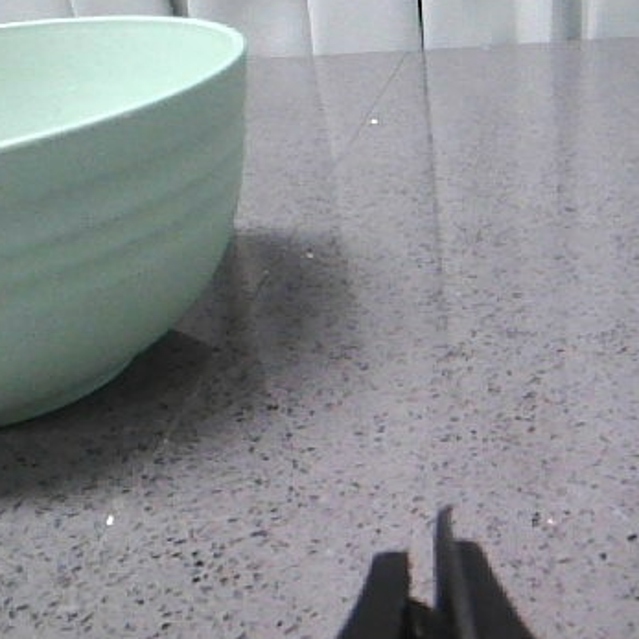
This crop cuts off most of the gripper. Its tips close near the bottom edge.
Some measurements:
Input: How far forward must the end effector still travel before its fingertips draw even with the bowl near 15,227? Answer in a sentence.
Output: Along the tool axis, the bowl near 15,227 sits beyond the tool tip by 0.111 m.
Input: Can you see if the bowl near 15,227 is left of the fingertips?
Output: yes
